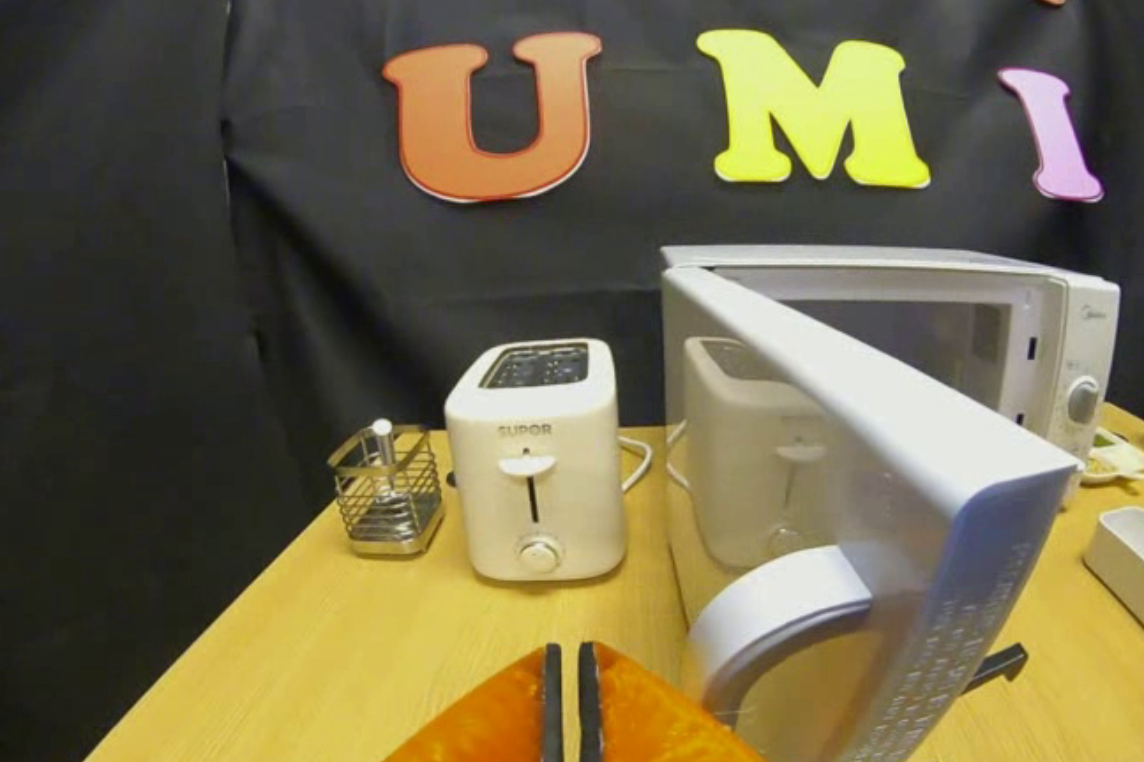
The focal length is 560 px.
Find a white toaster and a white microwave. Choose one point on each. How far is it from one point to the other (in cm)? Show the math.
White toaster: pixel (537, 390), depth ≈ 36.6 cm
White microwave: pixel (991, 320), depth ≈ 38.4 cm
Difference in the image plane ≈ 38.7 cm
Depth difference = 38.4 - 36.6 = 1.8 cm
Straight-line distance = sqrt(difference in the image plane^2 + depth difference^2) = sqrt(38.7^2 + 1.8^2) = 38.7 cm
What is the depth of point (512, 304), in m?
0.713
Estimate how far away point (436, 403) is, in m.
0.749
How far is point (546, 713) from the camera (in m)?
0.105
